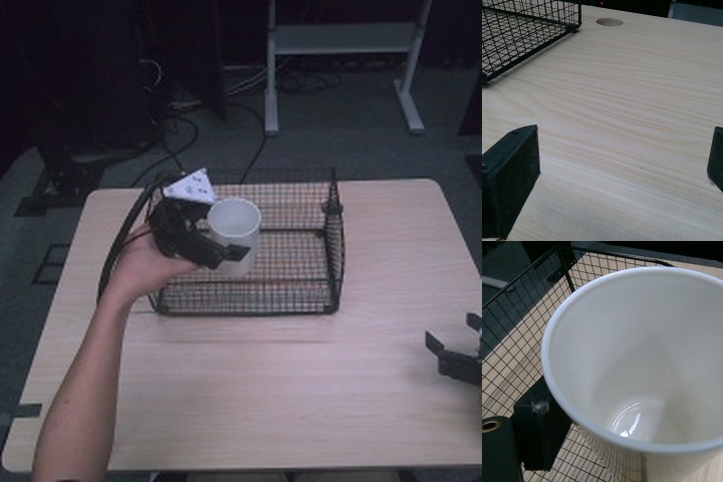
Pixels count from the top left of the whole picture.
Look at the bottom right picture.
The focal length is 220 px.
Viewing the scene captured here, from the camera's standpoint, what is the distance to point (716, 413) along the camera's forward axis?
83 mm

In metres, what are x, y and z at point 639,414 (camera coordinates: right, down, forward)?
(0.025, 0.035, 0.143)

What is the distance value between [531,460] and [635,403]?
3.41 inches

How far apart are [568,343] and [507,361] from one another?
1.225 feet

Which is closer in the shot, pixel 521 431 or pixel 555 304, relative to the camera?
pixel 521 431

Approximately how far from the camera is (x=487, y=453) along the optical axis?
2.19 inches

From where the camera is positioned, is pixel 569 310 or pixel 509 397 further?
pixel 509 397

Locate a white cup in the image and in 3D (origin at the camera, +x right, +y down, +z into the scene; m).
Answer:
(665, 366), at (0.032, 0.002, 0.109)

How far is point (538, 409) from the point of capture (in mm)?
66

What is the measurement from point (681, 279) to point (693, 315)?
15mm

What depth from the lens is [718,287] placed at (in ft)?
0.212

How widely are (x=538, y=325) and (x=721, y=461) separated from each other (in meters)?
0.392

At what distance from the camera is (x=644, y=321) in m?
0.087

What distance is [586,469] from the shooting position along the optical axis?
0.275m

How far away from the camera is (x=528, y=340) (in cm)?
43.3

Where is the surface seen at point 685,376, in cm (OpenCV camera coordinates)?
(4.1, 0.7, 10.4)

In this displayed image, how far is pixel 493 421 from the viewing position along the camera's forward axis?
6.7 centimetres

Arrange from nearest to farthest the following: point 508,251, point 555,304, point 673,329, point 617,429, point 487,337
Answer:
1. point 673,329
2. point 617,429
3. point 555,304
4. point 487,337
5. point 508,251
